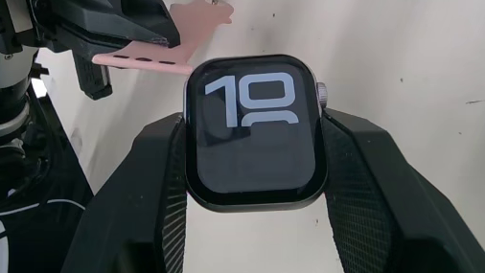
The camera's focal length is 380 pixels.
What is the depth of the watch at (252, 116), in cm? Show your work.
True size: about 3.9 cm
Endpoints: (249, 57), (259, 210)
Apparent size = sqrt((259 - 249)^2 + (210 - 57)^2) = 153 px
Depth = focal length * true size / apparent size = 380 * 3.9 / 153 = 9.7 cm
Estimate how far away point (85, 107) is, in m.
0.445
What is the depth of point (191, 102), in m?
0.099
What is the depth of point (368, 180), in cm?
6.6
